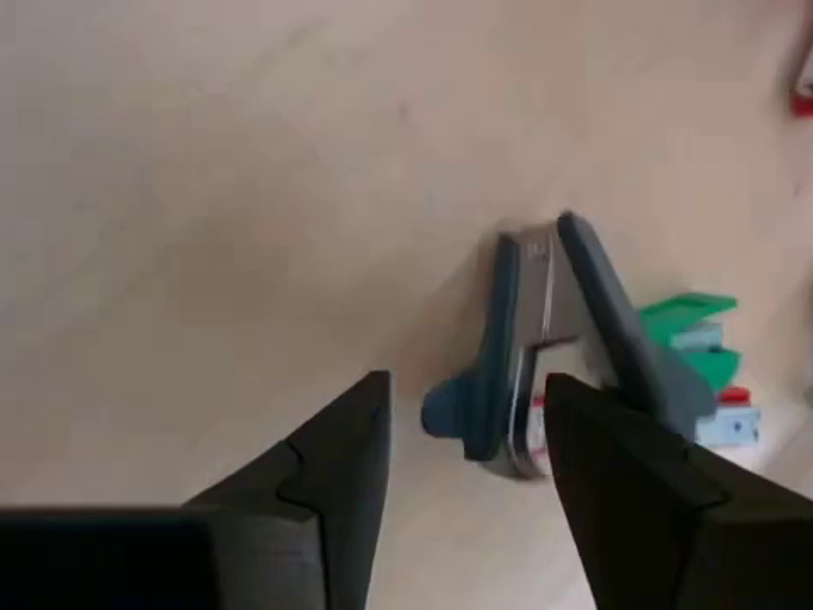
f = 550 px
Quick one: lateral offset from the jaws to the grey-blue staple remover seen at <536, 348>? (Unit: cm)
1.4 cm right
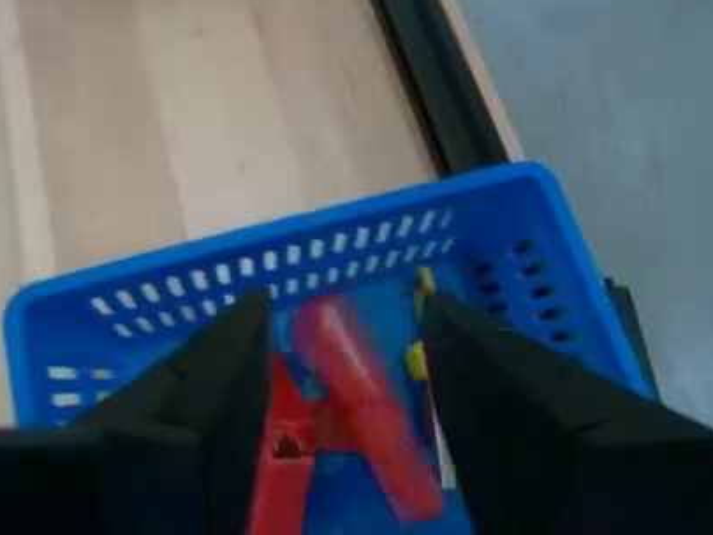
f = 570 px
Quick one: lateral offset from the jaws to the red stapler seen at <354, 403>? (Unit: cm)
0.7 cm right
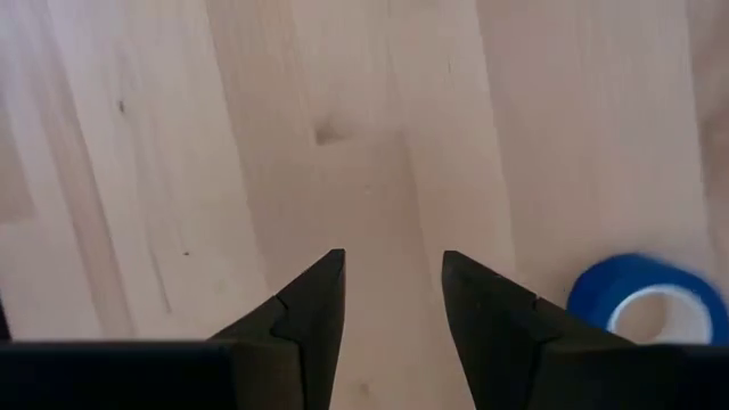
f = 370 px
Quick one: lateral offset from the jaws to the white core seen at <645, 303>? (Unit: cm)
13.5 cm right
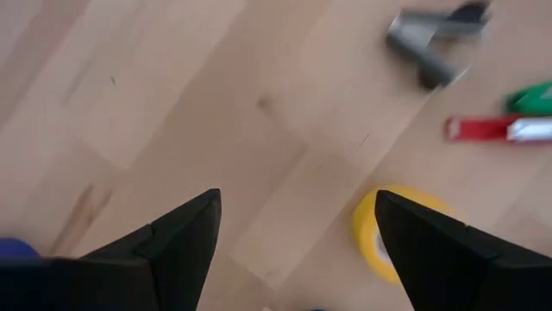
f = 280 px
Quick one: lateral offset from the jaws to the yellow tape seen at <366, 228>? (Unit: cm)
5.4 cm right
